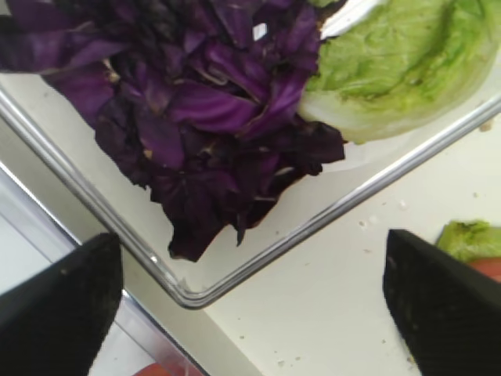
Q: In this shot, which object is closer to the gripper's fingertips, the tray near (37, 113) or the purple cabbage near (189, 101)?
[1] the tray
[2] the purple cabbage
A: [2] the purple cabbage
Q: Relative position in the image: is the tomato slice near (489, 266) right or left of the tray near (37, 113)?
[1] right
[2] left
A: [1] right
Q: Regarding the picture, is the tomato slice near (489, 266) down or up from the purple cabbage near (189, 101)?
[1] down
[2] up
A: [1] down
